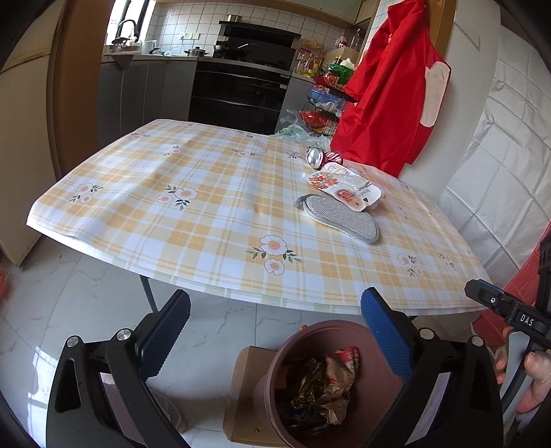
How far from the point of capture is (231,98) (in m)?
1.734

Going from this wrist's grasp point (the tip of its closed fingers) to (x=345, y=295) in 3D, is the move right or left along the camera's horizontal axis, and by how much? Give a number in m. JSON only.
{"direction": "right", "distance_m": 0.097}

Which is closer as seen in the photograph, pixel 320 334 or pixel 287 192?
pixel 320 334

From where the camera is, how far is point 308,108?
157.5cm

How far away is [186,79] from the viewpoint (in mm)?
1535

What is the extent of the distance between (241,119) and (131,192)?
6.216 feet

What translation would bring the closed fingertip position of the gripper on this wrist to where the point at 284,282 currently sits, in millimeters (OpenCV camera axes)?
(14, 31, 125)

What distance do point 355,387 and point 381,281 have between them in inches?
11.34

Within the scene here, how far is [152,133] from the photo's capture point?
506 millimetres

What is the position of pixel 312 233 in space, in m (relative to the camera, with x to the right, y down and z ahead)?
(0.064, 0.007, 0.344)

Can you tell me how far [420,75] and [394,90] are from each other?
0.138 metres

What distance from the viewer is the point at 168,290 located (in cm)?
68.8

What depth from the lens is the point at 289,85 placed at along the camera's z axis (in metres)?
1.635

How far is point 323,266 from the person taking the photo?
0.959ft

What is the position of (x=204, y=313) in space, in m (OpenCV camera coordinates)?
(-0.244, 0.294, 0.672)

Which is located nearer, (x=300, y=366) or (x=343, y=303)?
(x=343, y=303)

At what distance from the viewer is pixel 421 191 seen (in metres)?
0.790

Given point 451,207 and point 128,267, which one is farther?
point 451,207

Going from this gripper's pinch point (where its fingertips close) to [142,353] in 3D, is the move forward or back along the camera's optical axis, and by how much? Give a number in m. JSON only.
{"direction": "back", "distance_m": 0.073}

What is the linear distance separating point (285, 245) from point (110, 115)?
1529mm

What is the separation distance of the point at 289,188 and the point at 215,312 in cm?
51.1

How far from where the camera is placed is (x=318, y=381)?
0.342 m

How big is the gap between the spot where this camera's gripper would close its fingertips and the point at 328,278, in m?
0.168

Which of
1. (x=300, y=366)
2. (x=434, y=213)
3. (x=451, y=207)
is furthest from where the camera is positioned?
(x=451, y=207)

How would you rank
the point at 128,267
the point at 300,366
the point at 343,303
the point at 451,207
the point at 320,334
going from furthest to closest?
1. the point at 451,207
2. the point at 300,366
3. the point at 320,334
4. the point at 343,303
5. the point at 128,267

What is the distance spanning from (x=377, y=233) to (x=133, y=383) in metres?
0.411

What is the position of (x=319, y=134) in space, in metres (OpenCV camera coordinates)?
(0.322, -0.661, 1.363)
